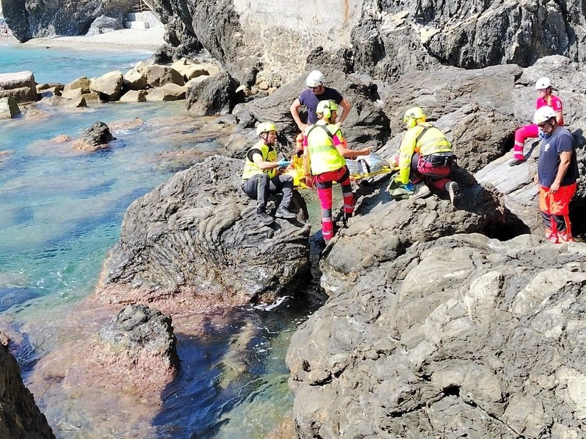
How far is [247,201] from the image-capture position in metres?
8.68

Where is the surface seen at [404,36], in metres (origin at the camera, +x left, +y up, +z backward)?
(-2.94, 4.83, -16.40)

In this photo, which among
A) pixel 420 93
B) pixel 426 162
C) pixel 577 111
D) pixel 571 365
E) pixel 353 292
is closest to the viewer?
pixel 571 365

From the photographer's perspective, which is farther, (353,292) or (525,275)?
(353,292)

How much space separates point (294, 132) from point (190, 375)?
8736mm

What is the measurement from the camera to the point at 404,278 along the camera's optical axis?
5680 mm

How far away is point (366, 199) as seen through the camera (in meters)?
8.81

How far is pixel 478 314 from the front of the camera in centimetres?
439

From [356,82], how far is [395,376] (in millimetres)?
10579

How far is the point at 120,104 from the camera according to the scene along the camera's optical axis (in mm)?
26009

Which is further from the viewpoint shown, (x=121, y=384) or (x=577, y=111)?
(x=577, y=111)

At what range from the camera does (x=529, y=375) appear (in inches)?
158

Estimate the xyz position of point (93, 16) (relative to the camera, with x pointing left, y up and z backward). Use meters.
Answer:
(20.29, 20.74, -63.98)

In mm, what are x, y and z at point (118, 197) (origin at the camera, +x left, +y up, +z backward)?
(3793, 479, -13666)

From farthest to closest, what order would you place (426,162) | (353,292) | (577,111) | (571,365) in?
(577,111), (426,162), (353,292), (571,365)

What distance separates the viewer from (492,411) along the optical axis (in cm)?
407

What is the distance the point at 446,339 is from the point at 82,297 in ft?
20.4

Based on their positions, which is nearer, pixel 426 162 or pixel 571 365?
pixel 571 365

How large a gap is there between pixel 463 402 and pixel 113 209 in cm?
1005

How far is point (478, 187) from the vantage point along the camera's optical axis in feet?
26.9

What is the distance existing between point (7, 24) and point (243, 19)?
5683 centimetres

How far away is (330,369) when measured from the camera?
526 cm

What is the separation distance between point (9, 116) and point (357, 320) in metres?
22.4
